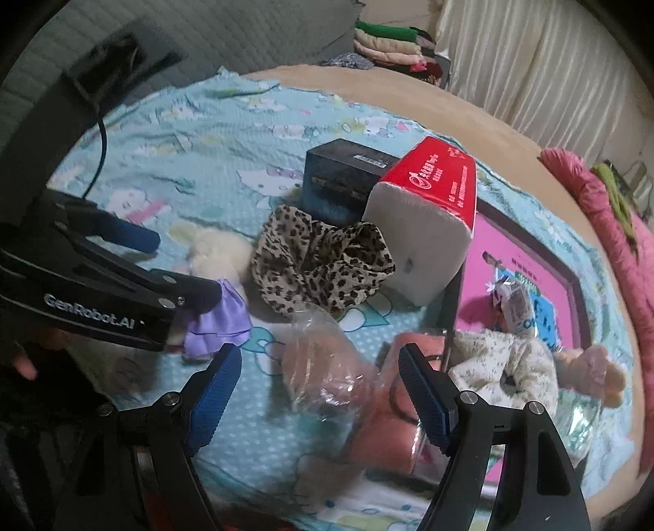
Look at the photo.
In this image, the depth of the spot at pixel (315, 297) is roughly 17.0 centimeters.
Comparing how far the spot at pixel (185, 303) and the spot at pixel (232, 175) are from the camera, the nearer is the spot at pixel (185, 303).
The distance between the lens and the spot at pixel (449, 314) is 16.8 centimeters.
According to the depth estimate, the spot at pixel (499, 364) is 11.6 centimeters from the camera.
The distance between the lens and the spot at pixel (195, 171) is 25.5 centimeters.
